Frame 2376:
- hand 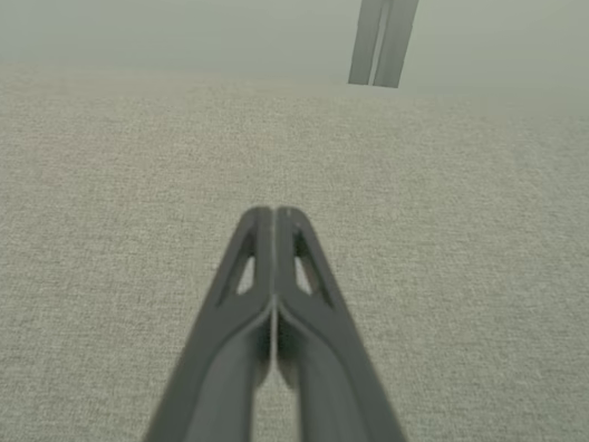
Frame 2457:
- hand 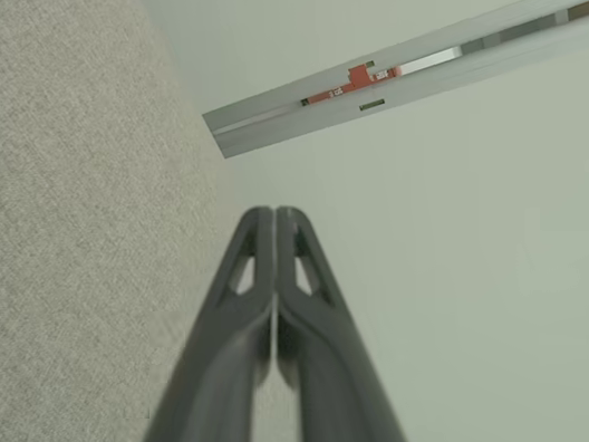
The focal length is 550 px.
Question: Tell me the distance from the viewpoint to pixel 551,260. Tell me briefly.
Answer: 90.6 centimeters, roughly.

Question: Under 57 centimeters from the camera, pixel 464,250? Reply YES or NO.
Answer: NO

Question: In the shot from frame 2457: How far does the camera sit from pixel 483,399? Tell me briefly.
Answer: 110.7 centimeters from the camera.

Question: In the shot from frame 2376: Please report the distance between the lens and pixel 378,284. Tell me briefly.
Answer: 27.9 centimeters.

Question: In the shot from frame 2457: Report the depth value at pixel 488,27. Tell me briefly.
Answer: Its depth is about 70.7 centimeters.

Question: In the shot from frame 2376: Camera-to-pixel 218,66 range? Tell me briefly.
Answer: It's about 81.8 centimeters away.

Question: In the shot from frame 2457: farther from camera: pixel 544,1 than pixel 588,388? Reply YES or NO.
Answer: NO

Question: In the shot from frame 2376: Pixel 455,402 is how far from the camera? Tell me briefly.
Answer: Somewhere near 23.4 centimeters.

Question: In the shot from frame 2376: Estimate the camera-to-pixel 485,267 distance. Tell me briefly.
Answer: It's about 29.8 centimeters away.

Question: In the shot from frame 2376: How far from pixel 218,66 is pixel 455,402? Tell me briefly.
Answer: Straight line: 68.8 centimeters.

